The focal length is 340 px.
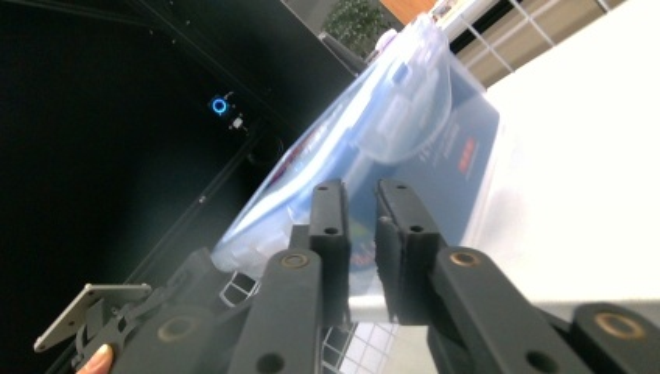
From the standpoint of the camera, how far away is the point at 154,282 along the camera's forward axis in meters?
1.162

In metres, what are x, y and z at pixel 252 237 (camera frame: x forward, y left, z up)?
(0.193, 0.044, -0.029)

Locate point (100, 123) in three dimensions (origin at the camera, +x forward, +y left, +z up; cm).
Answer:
(123.2, 84.0, 22.9)

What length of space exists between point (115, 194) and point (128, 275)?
29.1cm

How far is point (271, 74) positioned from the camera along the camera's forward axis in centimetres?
138.9

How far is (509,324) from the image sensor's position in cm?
5.2

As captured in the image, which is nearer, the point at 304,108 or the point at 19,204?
the point at 19,204

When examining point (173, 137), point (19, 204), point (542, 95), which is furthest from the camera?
point (173, 137)

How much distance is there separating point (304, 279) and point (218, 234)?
4.367 ft

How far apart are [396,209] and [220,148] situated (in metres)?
1.466

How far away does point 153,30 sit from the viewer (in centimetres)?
139.8

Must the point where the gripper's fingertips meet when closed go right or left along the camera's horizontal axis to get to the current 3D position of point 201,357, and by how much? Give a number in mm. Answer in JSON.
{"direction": "left", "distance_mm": 28}

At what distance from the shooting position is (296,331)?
0.053 metres

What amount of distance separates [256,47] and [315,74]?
0.263 metres

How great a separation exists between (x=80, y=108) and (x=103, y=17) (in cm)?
38.3

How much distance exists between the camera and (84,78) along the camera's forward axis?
1233mm

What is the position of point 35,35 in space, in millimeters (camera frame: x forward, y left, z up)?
(1174, 1027, 527)

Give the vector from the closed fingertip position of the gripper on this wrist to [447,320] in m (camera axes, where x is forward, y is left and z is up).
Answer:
(-0.043, -0.015, -0.021)

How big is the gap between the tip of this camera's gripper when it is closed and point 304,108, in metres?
1.369

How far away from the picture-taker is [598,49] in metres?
0.164

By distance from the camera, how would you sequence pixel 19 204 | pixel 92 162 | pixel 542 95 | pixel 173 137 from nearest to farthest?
pixel 542 95, pixel 19 204, pixel 92 162, pixel 173 137

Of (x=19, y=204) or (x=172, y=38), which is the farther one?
(x=172, y=38)

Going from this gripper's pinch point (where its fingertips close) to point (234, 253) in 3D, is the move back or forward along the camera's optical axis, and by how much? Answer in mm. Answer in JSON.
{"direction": "forward", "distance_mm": 110}

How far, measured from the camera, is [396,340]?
42.1 centimetres

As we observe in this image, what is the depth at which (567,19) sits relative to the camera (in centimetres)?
106.0

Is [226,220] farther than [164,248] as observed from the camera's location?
Yes
